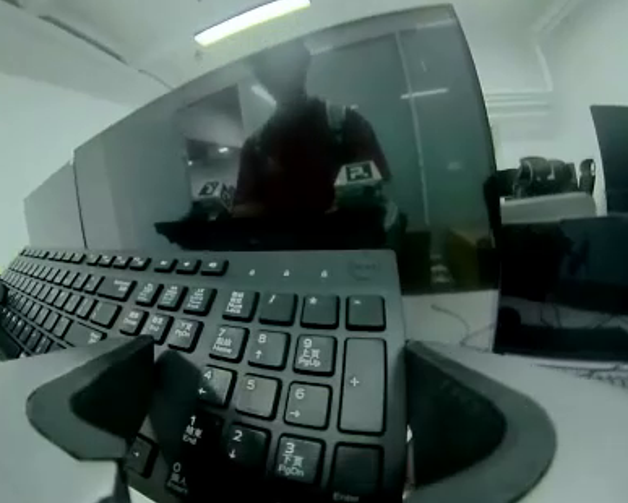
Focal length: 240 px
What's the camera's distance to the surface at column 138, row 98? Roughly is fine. 2.3 m
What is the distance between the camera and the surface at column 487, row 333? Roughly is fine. 0.2 m
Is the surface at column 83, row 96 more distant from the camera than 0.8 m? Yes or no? Yes
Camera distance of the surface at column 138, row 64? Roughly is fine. 2.1 m
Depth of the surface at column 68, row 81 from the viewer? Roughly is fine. 1.3 m
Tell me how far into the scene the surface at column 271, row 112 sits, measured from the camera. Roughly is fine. 0.2 m
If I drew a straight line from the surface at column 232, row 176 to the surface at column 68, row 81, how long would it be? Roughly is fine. 3.0 m
